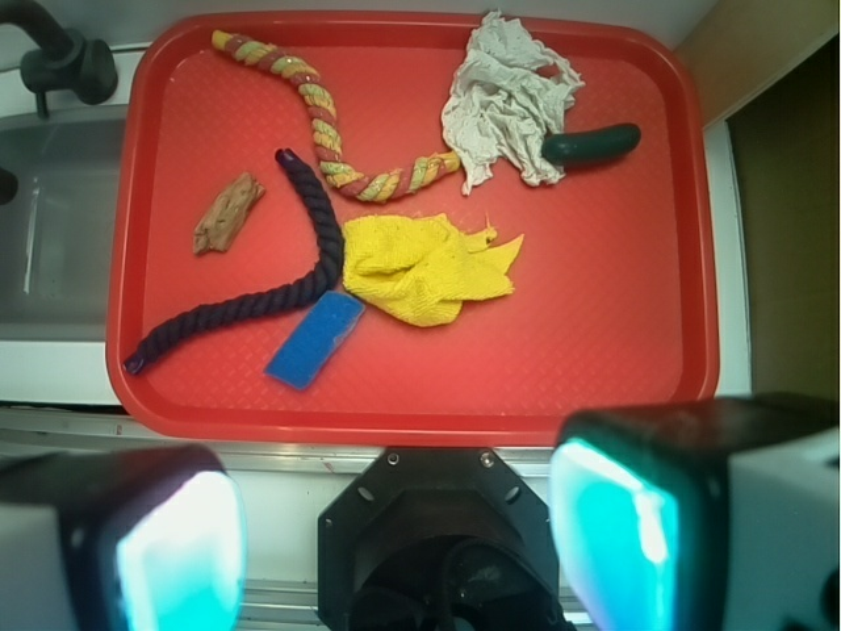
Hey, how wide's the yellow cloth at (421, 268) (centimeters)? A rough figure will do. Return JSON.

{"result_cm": 8}

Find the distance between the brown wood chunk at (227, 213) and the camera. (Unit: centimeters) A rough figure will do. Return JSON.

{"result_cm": 30}

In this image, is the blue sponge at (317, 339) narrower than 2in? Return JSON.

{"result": true}

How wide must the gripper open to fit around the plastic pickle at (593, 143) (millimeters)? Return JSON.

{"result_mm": 23}

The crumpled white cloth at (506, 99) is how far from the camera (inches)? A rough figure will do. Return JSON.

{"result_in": 12}

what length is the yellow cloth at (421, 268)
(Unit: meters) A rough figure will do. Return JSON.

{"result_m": 0.11}

